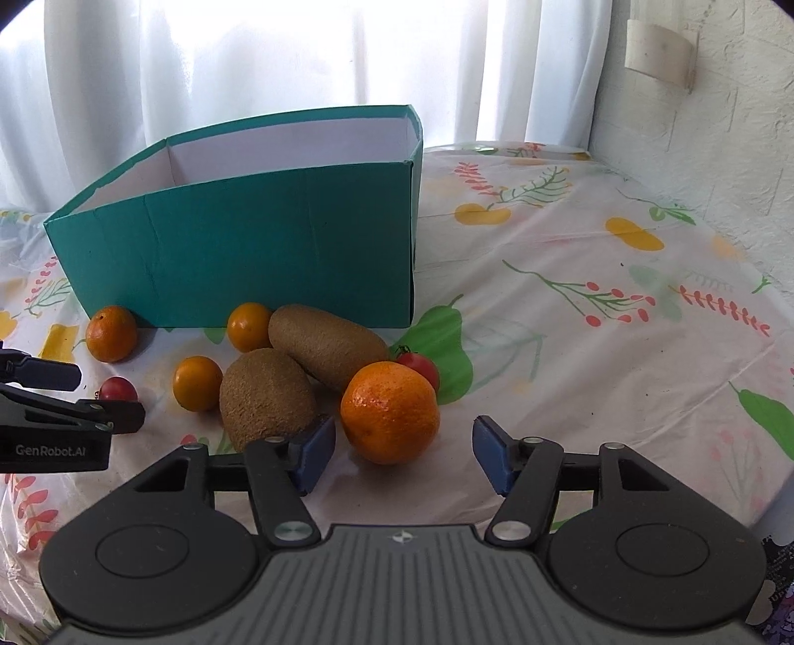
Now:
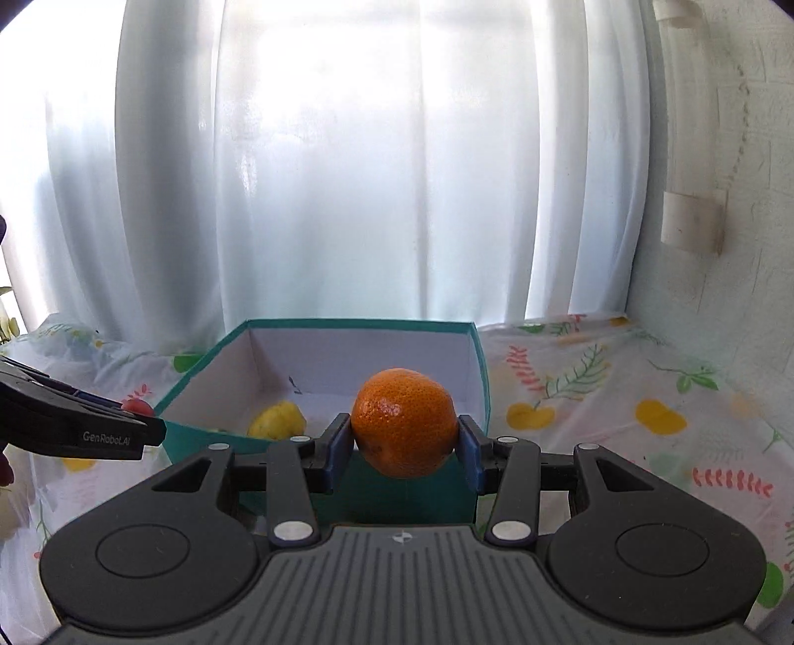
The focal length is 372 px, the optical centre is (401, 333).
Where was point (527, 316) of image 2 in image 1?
[479, 138]
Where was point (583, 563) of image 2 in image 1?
on the gripper
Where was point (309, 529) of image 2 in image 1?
on the gripper
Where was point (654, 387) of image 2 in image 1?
[624, 210]
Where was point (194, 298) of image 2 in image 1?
[119, 142]
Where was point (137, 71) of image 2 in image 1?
out of view
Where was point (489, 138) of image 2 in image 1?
out of view
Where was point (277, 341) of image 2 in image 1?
[197, 154]
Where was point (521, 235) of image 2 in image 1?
[470, 52]
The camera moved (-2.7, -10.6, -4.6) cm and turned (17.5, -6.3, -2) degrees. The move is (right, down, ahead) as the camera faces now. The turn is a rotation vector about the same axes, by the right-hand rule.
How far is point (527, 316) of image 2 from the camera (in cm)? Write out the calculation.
Same point in image 1: (479, 138)
Lens distortion: too large to triangulate
Estimated depth: about 63.4 cm
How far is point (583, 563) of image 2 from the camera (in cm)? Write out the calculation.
Same point in image 1: it moves with the camera, so can't triangulate
Estimated depth: about 4.5 cm
